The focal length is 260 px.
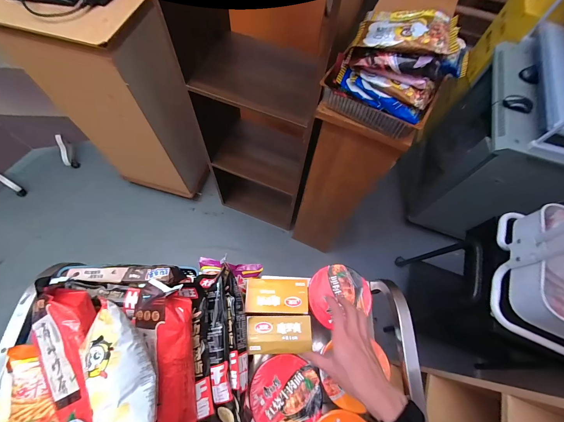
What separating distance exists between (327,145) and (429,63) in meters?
0.284

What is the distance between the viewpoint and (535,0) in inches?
40.63

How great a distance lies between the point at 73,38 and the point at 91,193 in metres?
0.966

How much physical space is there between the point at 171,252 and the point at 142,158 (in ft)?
1.617

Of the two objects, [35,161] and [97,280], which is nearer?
[97,280]

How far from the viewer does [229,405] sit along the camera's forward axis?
0.410 metres

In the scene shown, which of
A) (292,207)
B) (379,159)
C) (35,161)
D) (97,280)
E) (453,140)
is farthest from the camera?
(35,161)

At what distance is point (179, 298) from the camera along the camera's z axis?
16.11 inches

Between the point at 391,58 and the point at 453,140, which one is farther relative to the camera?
the point at 453,140

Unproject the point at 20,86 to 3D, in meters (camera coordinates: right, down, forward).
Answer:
(-1.137, -0.541, 1.116)

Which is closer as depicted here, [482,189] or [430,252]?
[482,189]

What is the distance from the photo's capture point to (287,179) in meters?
1.066

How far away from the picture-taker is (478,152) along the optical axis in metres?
0.943

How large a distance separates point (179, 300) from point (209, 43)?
0.780 meters

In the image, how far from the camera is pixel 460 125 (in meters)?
1.179

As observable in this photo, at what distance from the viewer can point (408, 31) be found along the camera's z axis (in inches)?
18.17

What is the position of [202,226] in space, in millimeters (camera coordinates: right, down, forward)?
(-417, 80, 1359)

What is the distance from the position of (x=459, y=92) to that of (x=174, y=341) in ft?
5.218

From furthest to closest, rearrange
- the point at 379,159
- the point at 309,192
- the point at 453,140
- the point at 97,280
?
the point at 453,140 → the point at 309,192 → the point at 379,159 → the point at 97,280

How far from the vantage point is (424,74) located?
1.544ft

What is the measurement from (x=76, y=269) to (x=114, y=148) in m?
0.834

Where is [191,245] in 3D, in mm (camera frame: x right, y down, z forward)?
(-476, 183, 1352)

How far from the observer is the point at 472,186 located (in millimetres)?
1034
